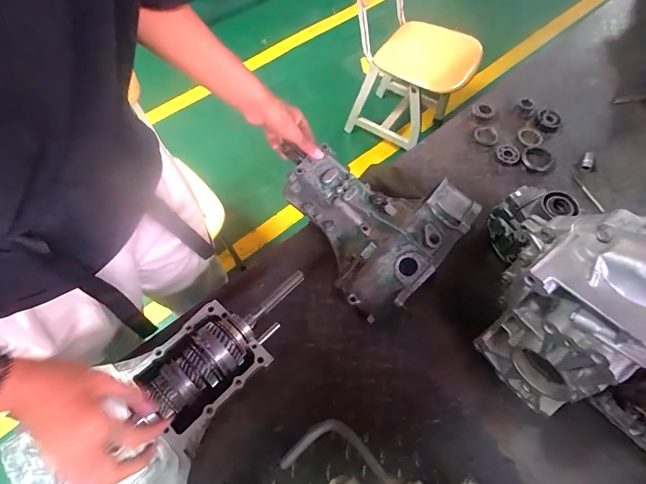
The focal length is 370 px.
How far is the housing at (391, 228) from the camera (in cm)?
69.8
